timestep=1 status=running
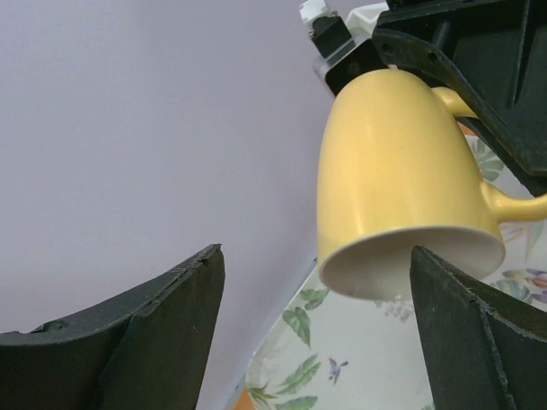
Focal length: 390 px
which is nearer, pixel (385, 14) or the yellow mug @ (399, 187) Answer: Looking at pixel (385, 14) and the yellow mug @ (399, 187), the camera sits closer to the yellow mug @ (399, 187).
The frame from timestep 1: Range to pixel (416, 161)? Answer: Seen from the camera, pixel (416, 161) lies at a depth of 149 millimeters.
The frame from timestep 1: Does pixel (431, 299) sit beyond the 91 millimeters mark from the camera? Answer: Yes
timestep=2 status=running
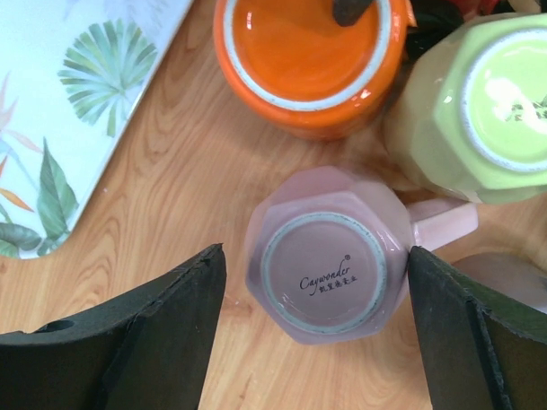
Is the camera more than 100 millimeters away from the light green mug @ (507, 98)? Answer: Yes
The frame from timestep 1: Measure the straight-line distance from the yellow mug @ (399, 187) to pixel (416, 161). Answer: The straight-line distance between the yellow mug @ (399, 187) and pixel (416, 161) is 14 millimeters.
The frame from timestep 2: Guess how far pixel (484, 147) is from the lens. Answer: Looking through the camera, pixel (484, 147) is about 126 millimeters away.
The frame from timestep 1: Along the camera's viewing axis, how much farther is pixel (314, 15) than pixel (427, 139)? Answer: The distance from the camera to pixel (314, 15) minus the distance to pixel (427, 139) comes out to 86 millimeters.
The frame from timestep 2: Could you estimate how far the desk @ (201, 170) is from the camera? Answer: The z-distance from the camera to the desk @ (201, 170) is 266 millimeters.
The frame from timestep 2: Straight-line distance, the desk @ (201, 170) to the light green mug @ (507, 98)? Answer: The vector from the desk @ (201, 170) to the light green mug @ (507, 98) has a length of 191 millimeters.
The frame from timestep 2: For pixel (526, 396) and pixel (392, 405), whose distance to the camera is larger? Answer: Of pixel (526, 396) and pixel (392, 405), the more remote from the camera is pixel (392, 405).
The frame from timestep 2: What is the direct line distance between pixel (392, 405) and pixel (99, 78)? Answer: The actual distance between pixel (392, 405) and pixel (99, 78) is close to 294 millimeters.
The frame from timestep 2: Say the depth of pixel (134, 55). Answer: Relative to the camera, pixel (134, 55) sits at a depth of 260 millimeters.
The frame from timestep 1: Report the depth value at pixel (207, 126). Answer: Relative to the camera, pixel (207, 126) sits at a depth of 519 millimeters.
